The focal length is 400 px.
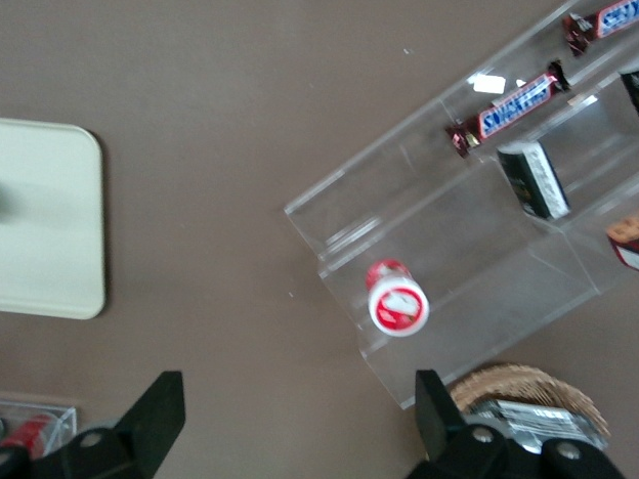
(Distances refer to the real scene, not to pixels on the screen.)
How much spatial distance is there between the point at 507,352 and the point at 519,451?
51.9 cm

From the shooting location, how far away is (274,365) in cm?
57.6

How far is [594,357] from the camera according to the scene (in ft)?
1.81

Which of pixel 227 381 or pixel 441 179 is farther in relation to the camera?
pixel 227 381

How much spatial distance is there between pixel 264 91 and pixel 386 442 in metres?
0.53

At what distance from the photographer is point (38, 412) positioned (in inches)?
23.66

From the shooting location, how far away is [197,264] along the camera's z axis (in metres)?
0.55

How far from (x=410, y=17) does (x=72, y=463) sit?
0.52 metres

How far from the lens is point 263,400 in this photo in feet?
1.93

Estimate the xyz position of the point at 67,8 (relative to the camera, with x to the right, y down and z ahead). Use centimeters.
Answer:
(-31.1, -28.5, 48.7)

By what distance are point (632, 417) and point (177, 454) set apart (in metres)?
0.69

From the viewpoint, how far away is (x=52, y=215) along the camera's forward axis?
21.32 inches

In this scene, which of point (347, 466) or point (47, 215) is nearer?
point (47, 215)

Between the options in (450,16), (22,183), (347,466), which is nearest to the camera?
(450,16)

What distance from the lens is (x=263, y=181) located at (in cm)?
52.0

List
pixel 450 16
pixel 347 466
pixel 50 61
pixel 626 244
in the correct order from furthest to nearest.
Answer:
1. pixel 347 466
2. pixel 50 61
3. pixel 450 16
4. pixel 626 244

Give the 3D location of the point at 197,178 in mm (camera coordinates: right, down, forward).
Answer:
(-162, -81, 524)

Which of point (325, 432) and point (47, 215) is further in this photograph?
point (325, 432)

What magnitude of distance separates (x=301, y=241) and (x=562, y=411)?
0.40 m

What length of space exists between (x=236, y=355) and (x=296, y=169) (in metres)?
0.28

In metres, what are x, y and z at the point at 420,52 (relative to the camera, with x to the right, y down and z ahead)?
(0.124, -0.229, 0.478)

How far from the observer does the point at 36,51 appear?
1.638 feet

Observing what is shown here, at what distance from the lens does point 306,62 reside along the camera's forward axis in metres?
0.49
